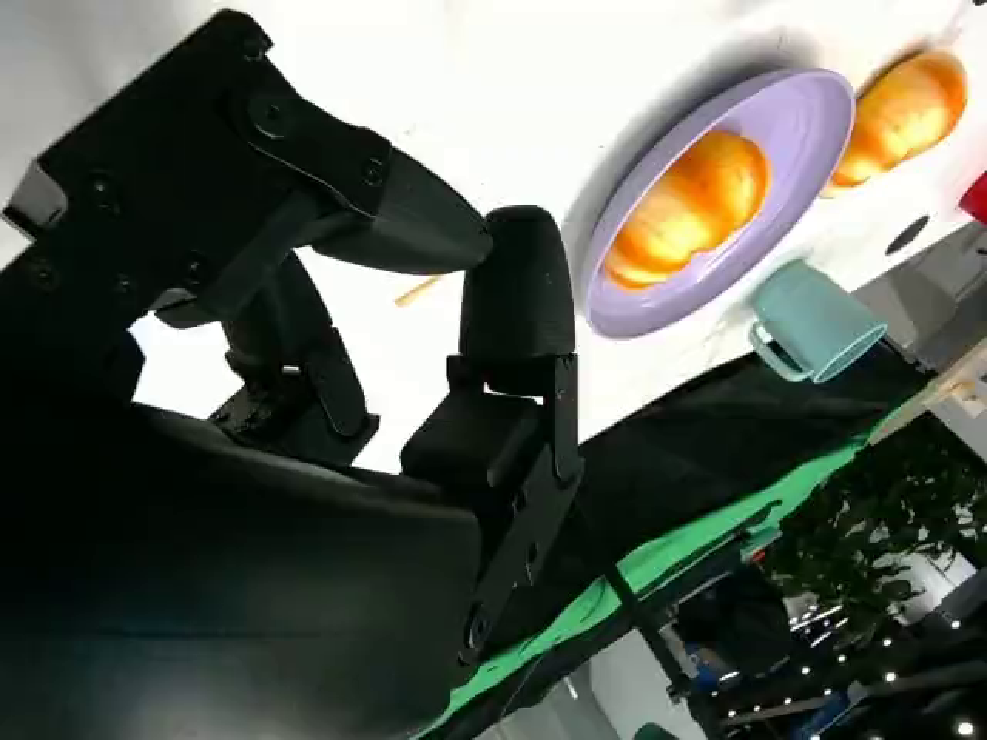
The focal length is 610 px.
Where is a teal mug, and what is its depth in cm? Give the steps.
Pixel: (821, 324)
Edge pixels: (772, 367), (840, 289)
Apparent size = sqrt((840 - 772)**2 + (367 - 289)**2) = 103 px
Real size ~ 9.0 cm
Distance = focal length * real size / apparent size = 610 * 9.0 / 103 = 53.3 cm
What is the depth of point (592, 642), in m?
1.186
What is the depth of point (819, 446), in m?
1.032
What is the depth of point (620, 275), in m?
0.360
